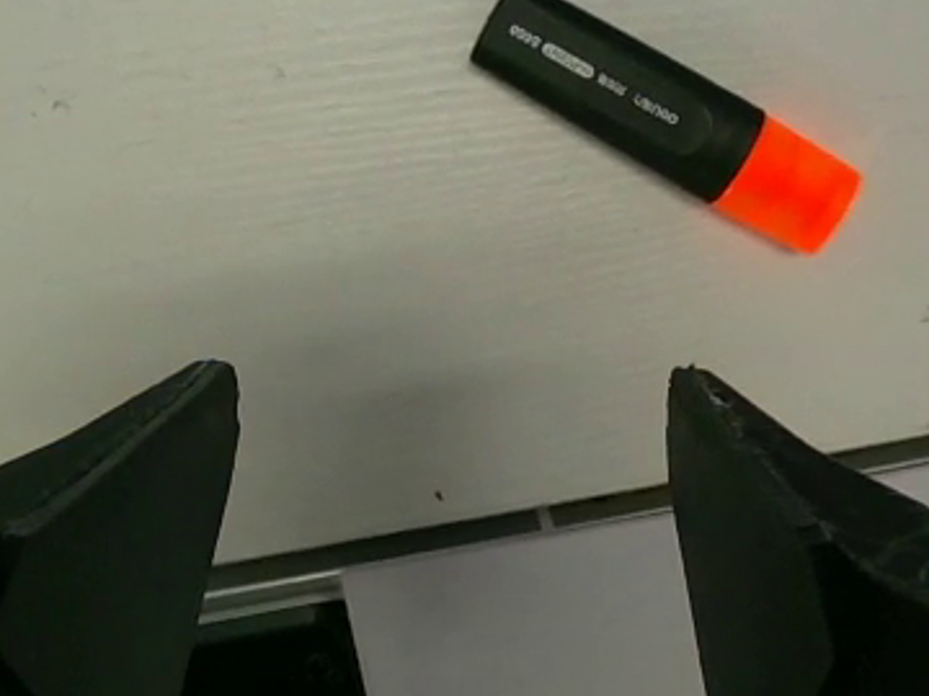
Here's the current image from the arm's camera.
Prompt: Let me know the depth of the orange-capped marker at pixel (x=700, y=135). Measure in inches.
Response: About 10.0 inches.

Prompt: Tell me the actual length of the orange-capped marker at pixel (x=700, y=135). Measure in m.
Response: It's about 0.104 metres long.

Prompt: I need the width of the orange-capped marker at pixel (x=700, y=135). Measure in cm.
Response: 2.5 centimetres

